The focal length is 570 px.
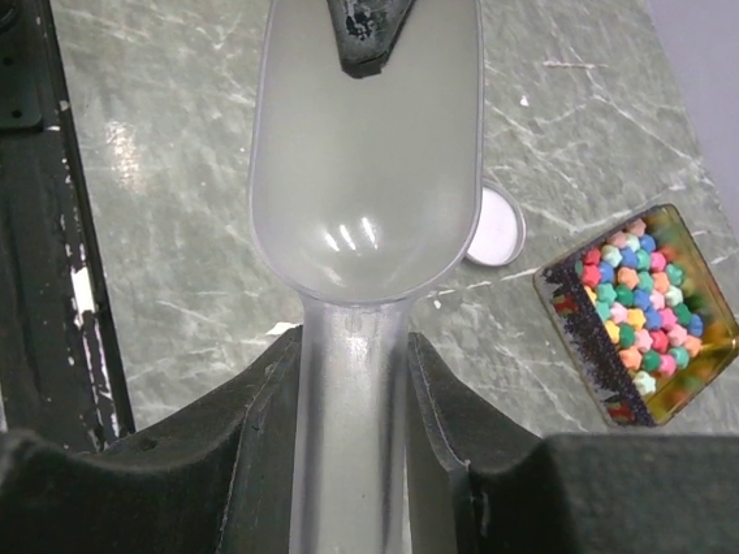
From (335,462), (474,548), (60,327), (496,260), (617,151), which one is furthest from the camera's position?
(617,151)

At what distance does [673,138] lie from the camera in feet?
2.26

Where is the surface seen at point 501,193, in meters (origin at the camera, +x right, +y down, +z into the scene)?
(0.129, -0.082, 0.550)

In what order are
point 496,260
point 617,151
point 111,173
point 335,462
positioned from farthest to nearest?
point 617,151 > point 496,260 > point 111,173 > point 335,462

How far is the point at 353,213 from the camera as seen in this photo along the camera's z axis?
0.477ft

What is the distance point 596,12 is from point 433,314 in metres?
0.47

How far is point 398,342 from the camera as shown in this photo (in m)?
0.13

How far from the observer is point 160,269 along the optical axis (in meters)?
0.41

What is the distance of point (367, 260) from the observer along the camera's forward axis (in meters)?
0.14

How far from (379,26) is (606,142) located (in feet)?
1.83

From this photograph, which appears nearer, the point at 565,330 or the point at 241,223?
the point at 241,223

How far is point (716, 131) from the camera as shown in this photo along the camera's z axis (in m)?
0.69

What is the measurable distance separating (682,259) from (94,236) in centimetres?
56.0

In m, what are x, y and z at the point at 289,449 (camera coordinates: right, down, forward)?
(-0.017, 0.036, 0.117)

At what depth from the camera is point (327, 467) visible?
0.12 m

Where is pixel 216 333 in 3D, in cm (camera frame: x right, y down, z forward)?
(-11.1, 4.1, 41.2)

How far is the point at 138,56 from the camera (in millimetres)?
440

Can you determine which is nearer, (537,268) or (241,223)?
(241,223)

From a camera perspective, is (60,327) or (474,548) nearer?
(474,548)

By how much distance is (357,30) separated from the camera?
0.506 feet

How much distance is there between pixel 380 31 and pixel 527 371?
0.41 meters

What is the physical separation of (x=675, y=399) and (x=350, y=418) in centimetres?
51.5

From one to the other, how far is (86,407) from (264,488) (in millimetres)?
327
